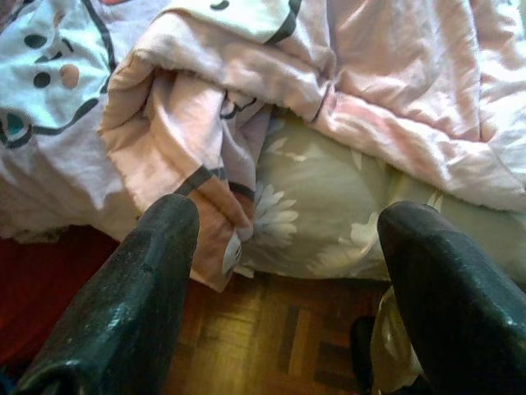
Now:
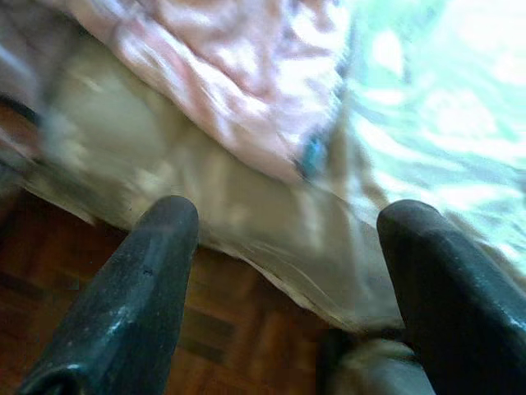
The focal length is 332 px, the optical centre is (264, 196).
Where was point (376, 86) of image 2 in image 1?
out of view
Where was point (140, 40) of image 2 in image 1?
[342, 112]
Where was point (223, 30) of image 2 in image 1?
[417, 88]
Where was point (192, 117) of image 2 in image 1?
[407, 169]
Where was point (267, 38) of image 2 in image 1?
[462, 86]
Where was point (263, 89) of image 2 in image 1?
[475, 131]
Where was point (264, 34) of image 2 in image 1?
[458, 84]
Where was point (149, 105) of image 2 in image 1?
[354, 166]
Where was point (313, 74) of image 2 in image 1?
[521, 109]
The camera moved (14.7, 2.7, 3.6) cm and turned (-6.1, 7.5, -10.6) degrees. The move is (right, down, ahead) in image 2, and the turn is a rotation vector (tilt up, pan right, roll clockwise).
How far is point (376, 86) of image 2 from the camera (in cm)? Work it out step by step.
Match in image 1: out of view, so can't triangulate
Depth: about 26.4 cm
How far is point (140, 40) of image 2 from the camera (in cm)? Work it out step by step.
Match in image 1: (342, 112)
Lens distortion: small
With the camera's turn undone = (342, 112) rotated by (6.1, -7.5, 10.6) degrees = (316, 88)
Shift in x = 316 - 140 = 176 px
Pixels from centre = 316 - 264 = 52 px
Depth = (focal length * move right - pixels from centre * move ahead) / shift = (332 * 14.7 - 52 * 3.6) / 176 = (4880.4 - 187.2) / 176 = 4693.2 / 176 = 26.7 cm
